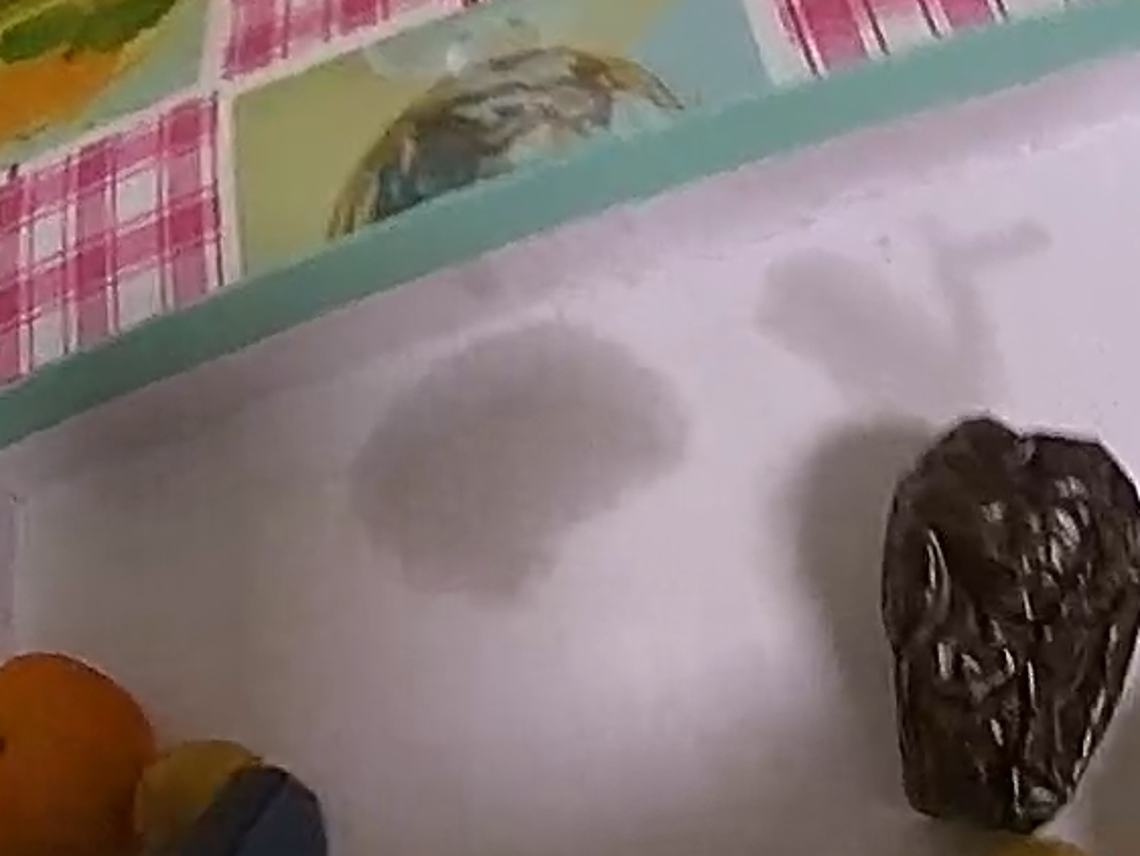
Input: If this image were projected onto a see-through screen, is the dark wrinkled fruit near (1017, 540) on the right or left for viewers on the projector's side?
Output: right
Input: Which way should the gripper drift, right or left, to bump into the dark wrinkled fruit near (1017, 540)?
Output: right
